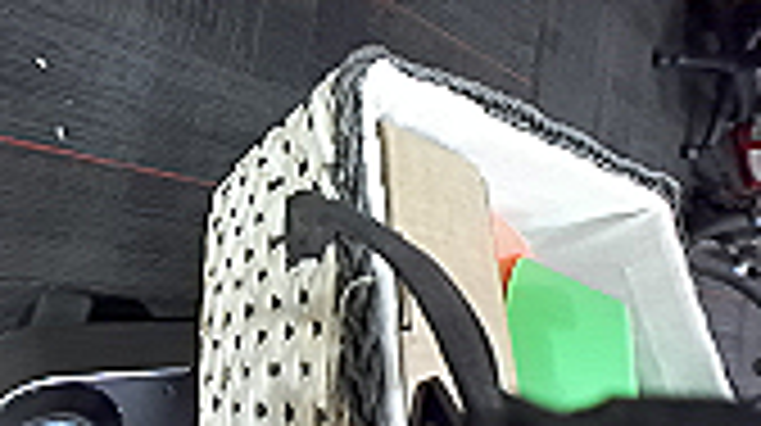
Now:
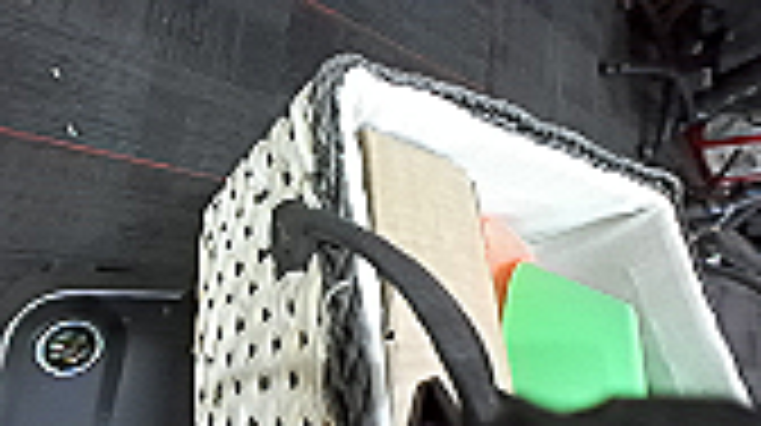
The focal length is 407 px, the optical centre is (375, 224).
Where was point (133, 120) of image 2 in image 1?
[134, 120]
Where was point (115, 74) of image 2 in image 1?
[112, 64]
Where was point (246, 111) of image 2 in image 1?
[267, 109]
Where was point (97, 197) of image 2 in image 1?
[91, 212]
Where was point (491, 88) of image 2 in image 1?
[537, 79]
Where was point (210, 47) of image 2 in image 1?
[226, 31]
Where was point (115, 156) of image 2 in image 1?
[113, 164]
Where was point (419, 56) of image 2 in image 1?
[461, 43]
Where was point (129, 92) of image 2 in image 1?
[129, 86]
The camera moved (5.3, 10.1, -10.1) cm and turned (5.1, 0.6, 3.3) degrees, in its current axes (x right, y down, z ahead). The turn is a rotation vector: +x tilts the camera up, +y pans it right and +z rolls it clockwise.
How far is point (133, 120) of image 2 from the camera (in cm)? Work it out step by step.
In image 1: (134, 120)
Lens distortion: small
Corrected for the turn = (134, 120) rotated by (-5.1, -0.6, -3.3) degrees = (128, 171)
Parallax in y = 171 − 120 = 51 px
Pixels from centre = 171 − 224 = -53 px
Depth = (focal length × move down − pixels from centre × move ahead) / parallax = (407 × 10.1 − (-53) × (-10.1)) / 51 = (4110.7 − 535.3) / 51 = 3575.4 / 51 = 70.1 cm
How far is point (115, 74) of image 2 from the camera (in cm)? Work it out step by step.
In image 1: (112, 64)
Lens distortion: small
Corrected for the turn = (112, 64) rotated by (-5.1, -0.6, -3.3) degrees = (106, 119)
Parallax in y = 119 − 74 = 45 px
Pixels from centre = 119 − 224 = -105 px
Depth = (focal length × move down − pixels from centre × move ahead) / parallax = (407 × 10.1 − (-105) × (-10.1)) / 45 = (4110.7 − 1060.5) / 45 = 3050.2 / 45 = 67.8 cm
